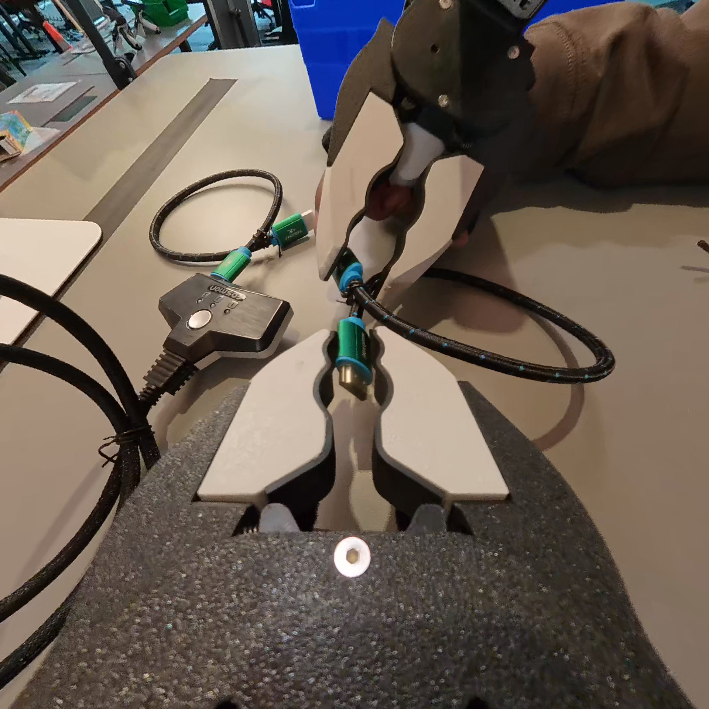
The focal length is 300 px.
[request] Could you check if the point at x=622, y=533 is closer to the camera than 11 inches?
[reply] yes
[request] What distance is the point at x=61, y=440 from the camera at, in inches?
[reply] roughly 7.3 inches
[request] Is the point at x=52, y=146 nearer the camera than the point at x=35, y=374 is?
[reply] no
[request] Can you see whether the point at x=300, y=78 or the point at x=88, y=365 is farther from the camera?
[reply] the point at x=300, y=78
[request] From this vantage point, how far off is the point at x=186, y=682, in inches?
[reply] roughly 1.5 inches
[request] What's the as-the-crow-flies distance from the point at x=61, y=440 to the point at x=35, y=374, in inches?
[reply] roughly 2.6 inches
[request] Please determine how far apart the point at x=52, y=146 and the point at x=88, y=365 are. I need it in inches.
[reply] roughly 68.6 inches
